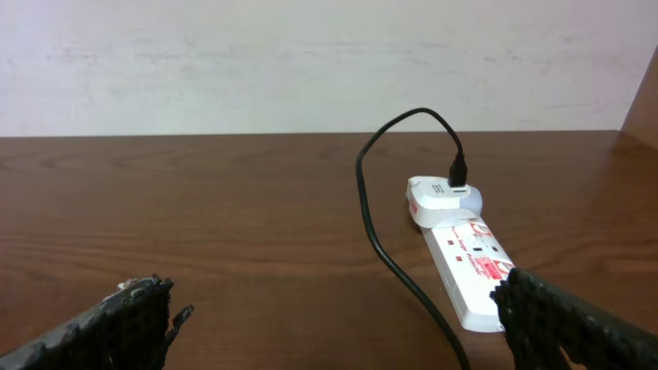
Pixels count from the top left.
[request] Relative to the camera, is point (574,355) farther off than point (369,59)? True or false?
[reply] False
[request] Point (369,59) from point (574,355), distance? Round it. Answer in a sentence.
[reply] The straight-line distance between point (369,59) and point (574,355) is 0.55 m.
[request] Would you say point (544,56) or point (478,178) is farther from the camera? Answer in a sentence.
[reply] In this photo, of point (544,56) and point (478,178), the more distant one is point (544,56).
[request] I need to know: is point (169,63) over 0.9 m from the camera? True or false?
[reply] False
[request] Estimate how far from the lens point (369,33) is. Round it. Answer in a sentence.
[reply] The depth of point (369,33) is 0.54 m.
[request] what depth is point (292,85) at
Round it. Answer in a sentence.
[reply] The estimated depth of point (292,85) from the camera is 0.58 m.
